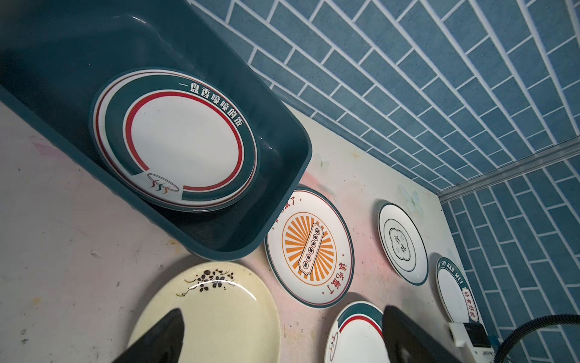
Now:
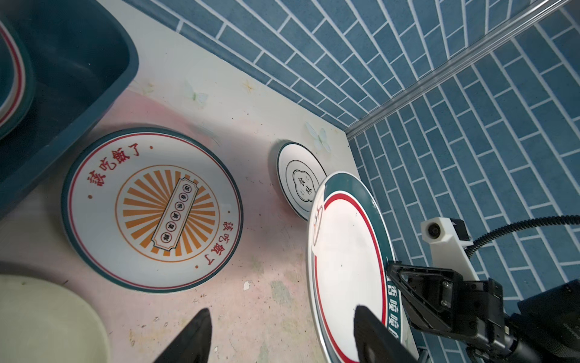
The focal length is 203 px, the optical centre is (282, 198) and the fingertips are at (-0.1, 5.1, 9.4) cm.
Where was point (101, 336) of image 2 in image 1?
[277, 321]
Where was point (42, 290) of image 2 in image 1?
[256, 280]
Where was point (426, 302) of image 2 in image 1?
out of view
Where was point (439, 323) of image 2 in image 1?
out of view
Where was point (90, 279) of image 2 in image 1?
[270, 280]
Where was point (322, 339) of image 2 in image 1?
out of view
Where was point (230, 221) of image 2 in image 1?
[343, 262]
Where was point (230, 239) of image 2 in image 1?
[344, 278]
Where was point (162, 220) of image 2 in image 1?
[304, 251]
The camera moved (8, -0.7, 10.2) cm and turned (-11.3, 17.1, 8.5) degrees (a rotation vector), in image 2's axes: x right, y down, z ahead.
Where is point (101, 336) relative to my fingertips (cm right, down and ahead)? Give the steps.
Match in image 1: (277, 321)
Lens distortion: small
Corrected for the turn = (277, 321) rotated by (11.3, -17.1, -8.5) degrees = (232, 279)
Parallax in x = 232 − 101 = 131 px
Pixels from centre = 232 − 282 = -50 px
Depth = (focal length × move right − pixels from centre × move ahead) / parallax = (203 × 8 − (-50) × 10.2) / 131 = (1624 − (-510)) / 131 = 2134 / 131 = 16.3 cm
Right of the camera ≈ -14.6 cm
Down from the camera ≈ 10.4 cm
Offset = (right, down, depth) − fingertips = (-14.6, 10.4, 16.3) − (-0.1, 5.1, 9.4) = (-14.5, 5.3, 6.9) cm
Is that point where the fingertips would close? no
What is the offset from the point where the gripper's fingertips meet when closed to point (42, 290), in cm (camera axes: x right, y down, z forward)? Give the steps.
Match in image 1: (256, 280)
Lens distortion: small
Corrected for the turn = (256, 280) rotated by (11.3, -17.1, -8.5) degrees = (204, 248)
Parallax in x = 204 − 42 = 162 px
Pixels from centre = 204 − 282 = -78 px
Depth = (focal length × move right − pixels from centre × move ahead) / parallax = (203 × 8 − (-78) × 10.2) / 162 = (1624 − (-795.6)) / 162 = 2419.6 / 162 = 14.9 cm
Right of the camera ≈ -17.7 cm
Down from the camera ≈ 6.3 cm
Offset = (right, down, depth) − fingertips = (-17.7, 6.3, 14.9) − (-0.1, 5.1, 9.4) = (-17.6, 1.2, 5.5) cm
Is that point where the fingertips would close? no
